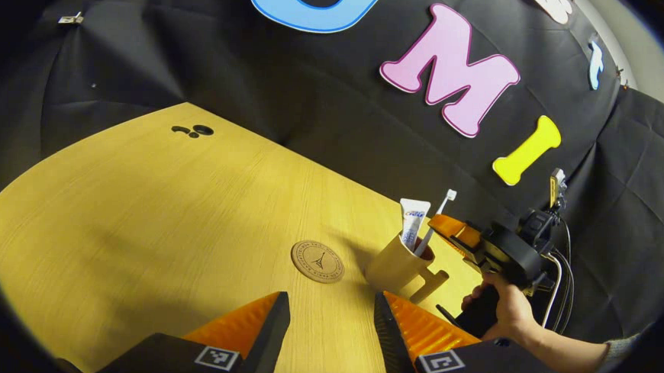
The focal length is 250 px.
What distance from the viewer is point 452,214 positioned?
0.794 meters

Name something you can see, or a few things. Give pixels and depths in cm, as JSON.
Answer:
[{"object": "desktop", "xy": [155, 213], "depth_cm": 25.0}, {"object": "coaster", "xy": [317, 262], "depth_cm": 34.2}, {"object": "toothpaste", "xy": [414, 220], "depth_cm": 35.9}, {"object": "cup", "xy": [398, 266], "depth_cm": 33.1}]

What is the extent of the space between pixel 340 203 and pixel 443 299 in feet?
1.089

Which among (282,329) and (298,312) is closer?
(282,329)

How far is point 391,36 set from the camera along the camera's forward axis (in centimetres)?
46.2

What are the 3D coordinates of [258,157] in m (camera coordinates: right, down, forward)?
(-0.167, -0.075, 0.534)

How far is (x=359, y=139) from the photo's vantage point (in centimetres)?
64.0

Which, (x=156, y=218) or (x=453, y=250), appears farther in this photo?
(x=453, y=250)

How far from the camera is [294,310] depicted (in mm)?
247

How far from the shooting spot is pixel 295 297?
267 mm

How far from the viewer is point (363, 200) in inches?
25.22

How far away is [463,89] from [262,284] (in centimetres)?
66.0

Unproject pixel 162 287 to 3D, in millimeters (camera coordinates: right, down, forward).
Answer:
(-170, 113, 179)

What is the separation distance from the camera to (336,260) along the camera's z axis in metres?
0.367

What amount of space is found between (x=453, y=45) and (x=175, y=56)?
709 millimetres

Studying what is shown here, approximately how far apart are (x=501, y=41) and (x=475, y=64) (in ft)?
0.447

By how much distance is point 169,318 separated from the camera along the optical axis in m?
0.156

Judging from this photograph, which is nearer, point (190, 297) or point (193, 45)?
point (190, 297)
